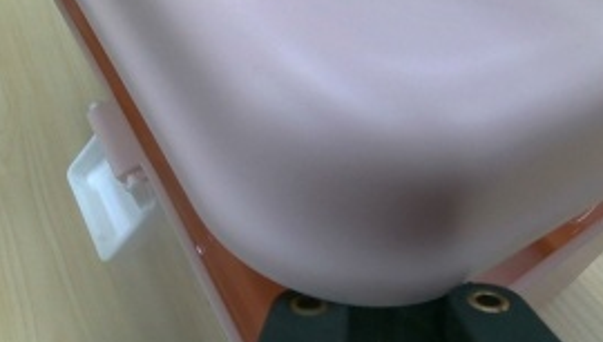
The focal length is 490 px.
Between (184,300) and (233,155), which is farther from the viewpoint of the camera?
(184,300)

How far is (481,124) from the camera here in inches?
2.69

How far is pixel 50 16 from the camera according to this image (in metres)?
0.413

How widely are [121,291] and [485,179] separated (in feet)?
0.797

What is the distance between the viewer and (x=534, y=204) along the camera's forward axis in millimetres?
81

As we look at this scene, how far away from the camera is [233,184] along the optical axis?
0.262ft

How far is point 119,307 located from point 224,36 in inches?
8.72

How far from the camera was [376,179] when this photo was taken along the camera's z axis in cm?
6.7

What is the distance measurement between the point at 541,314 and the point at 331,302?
0.196m

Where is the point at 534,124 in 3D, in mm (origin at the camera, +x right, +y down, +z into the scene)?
(35, -7, 71)

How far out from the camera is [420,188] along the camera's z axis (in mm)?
67

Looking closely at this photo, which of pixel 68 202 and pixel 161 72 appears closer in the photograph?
pixel 161 72

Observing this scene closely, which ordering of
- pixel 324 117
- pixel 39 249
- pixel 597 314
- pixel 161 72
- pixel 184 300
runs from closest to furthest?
1. pixel 324 117
2. pixel 161 72
3. pixel 597 314
4. pixel 184 300
5. pixel 39 249

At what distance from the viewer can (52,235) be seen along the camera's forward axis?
29.4 centimetres

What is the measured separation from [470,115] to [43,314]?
27.1 cm

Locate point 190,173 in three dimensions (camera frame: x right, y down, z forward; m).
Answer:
(-0.020, 0.001, 0.088)

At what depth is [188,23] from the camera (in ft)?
0.286
